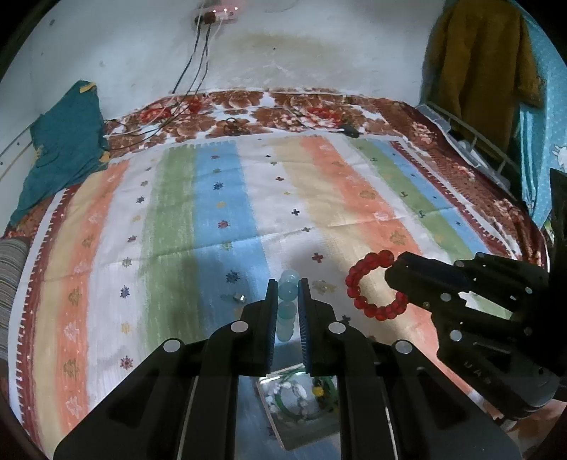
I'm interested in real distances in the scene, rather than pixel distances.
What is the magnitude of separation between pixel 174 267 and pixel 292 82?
89.8cm

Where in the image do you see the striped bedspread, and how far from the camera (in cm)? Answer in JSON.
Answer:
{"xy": [230, 198], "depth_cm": 43.9}

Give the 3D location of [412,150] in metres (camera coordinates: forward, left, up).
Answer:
(0.772, -0.535, 0.356)

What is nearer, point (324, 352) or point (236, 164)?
point (324, 352)

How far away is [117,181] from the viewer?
1.448 feet

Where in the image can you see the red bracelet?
(372, 287)

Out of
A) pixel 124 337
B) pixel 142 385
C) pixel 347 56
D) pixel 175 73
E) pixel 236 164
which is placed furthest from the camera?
pixel 347 56

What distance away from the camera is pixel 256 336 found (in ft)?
0.252

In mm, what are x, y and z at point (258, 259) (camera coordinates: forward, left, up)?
(349, 47, -43)

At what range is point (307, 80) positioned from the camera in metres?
0.810

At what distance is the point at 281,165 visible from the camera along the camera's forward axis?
537 millimetres

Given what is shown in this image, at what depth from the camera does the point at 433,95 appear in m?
0.866

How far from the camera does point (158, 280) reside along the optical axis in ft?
0.975

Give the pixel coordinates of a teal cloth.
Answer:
(60,149)

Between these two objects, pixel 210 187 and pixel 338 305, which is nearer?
pixel 338 305

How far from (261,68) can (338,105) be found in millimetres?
374

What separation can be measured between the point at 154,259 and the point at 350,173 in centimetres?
50.3

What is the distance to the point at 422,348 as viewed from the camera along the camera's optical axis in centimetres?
26.3

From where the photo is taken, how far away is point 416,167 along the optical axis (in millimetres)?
665

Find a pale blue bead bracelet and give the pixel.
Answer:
[288, 304]

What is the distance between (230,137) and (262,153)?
0.483 feet
